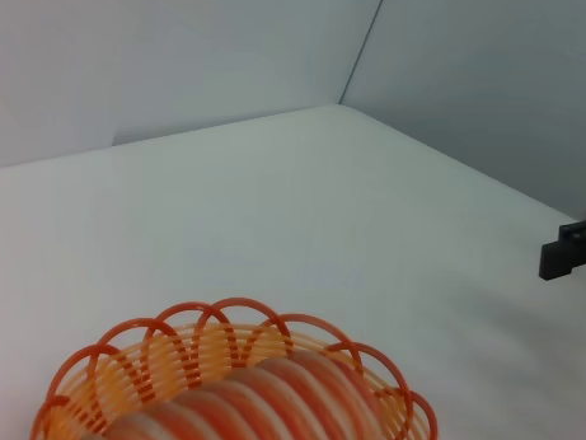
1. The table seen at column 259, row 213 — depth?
roughly 0.575 metres
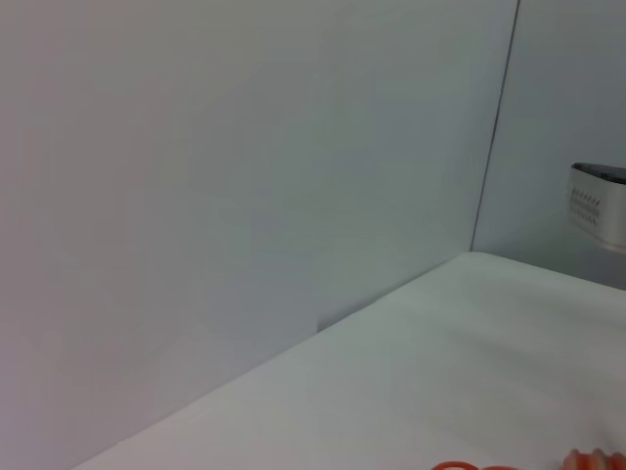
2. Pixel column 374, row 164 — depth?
roughly 0.641 metres
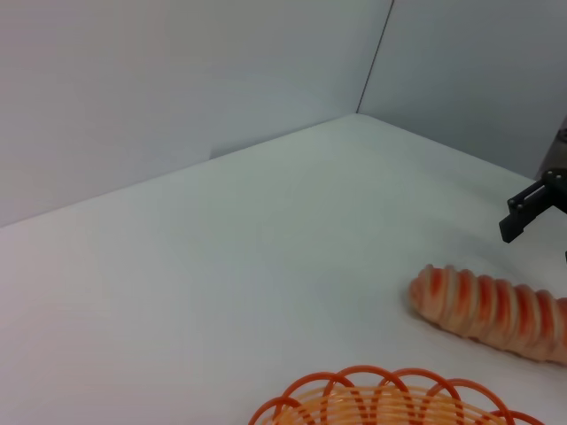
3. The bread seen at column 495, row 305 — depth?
roughly 0.395 metres
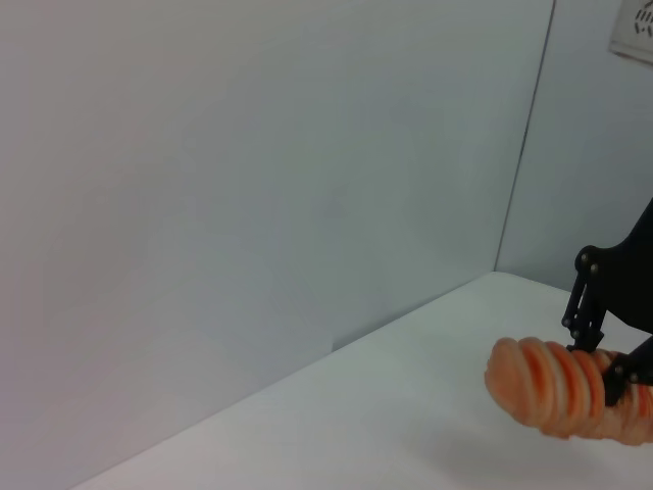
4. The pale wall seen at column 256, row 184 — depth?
roughly 0.482 metres
